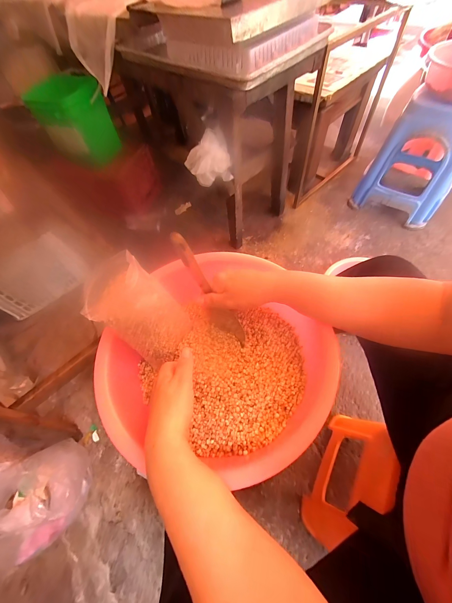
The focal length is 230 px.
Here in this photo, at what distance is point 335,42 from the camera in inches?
28.29

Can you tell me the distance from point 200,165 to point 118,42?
539 mm

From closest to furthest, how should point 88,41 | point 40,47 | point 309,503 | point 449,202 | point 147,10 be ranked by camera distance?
point 309,503
point 147,10
point 88,41
point 449,202
point 40,47

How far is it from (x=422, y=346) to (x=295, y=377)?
0.16 m

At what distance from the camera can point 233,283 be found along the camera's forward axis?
0.32m

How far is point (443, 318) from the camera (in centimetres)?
26.3

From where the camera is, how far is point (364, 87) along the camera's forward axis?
1.08 meters

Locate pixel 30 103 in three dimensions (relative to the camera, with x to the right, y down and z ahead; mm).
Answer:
(-773, -782, 927)

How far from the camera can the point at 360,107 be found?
3.888ft

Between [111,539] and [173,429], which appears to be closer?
[173,429]

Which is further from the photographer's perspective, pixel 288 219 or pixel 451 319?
pixel 288 219

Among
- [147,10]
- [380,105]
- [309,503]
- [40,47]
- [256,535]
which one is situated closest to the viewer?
[256,535]

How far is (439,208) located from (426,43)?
126.0 centimetres

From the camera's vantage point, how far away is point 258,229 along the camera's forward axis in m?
1.18

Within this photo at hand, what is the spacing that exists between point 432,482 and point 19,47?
7.632 feet

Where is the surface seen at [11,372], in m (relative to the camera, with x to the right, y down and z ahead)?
(-0.795, 0.264, 0.869)

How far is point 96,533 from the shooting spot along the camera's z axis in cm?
60.2

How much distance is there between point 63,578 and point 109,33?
1.54 metres

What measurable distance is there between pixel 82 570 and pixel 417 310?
910mm

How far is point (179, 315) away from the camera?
0.38 metres

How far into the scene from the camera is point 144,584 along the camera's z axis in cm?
54.9

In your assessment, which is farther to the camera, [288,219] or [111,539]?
[288,219]

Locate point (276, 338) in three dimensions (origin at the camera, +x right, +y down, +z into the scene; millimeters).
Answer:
(83, 60, 384)
